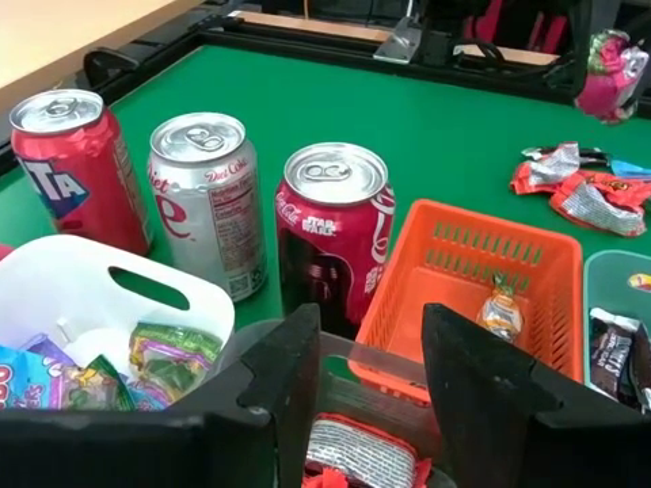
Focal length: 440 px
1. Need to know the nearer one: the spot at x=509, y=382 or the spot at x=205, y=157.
spot at x=509, y=382
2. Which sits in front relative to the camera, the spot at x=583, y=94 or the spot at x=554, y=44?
spot at x=583, y=94
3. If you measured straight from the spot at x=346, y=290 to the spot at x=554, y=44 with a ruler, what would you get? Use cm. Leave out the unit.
88.8
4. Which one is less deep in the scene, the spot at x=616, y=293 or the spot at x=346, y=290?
spot at x=346, y=290
